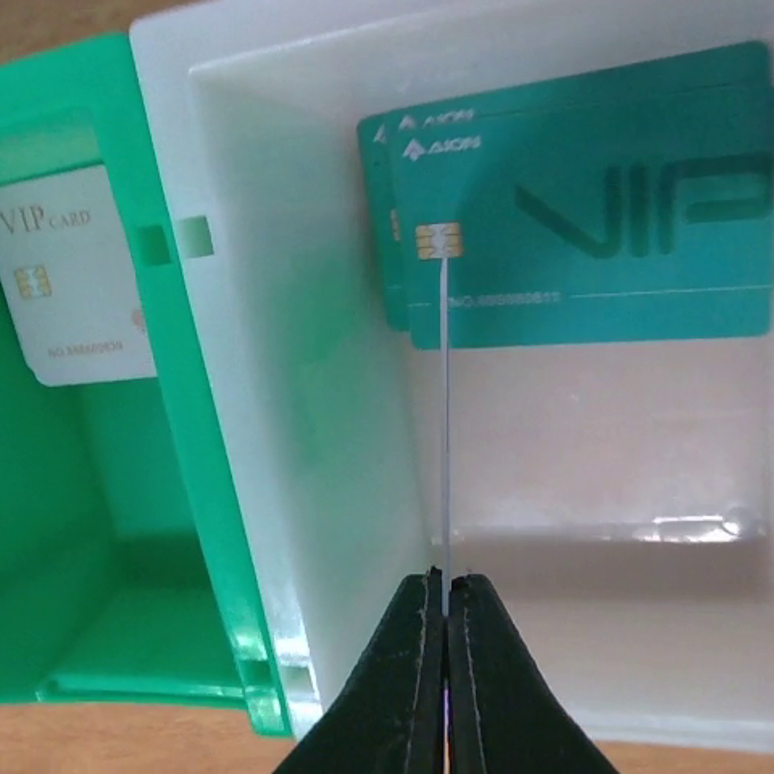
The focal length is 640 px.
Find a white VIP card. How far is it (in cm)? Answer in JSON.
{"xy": [55, 234], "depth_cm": 17.4}
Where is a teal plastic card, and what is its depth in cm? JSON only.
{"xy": [615, 221], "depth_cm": 14.2}
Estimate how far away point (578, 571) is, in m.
0.192
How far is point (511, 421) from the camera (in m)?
0.184
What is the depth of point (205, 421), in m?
0.117
